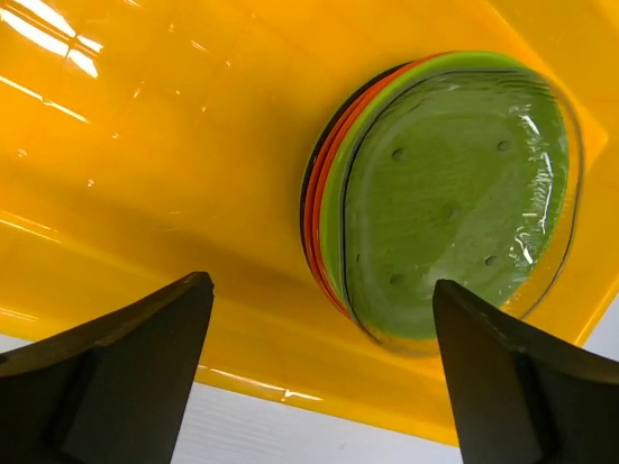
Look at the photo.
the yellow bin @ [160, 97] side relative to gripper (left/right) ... left
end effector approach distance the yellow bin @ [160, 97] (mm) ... 90
